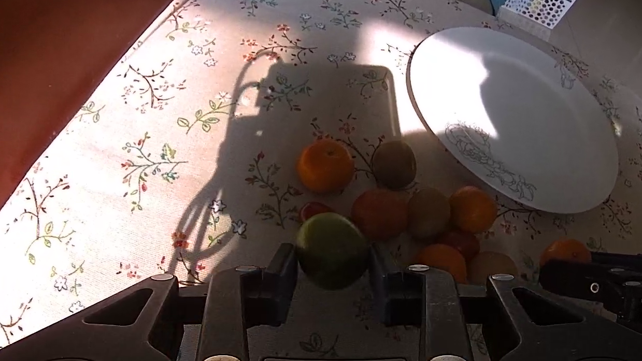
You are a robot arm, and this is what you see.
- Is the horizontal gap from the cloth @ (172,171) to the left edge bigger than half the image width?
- No.
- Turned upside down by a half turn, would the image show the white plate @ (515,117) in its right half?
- No.
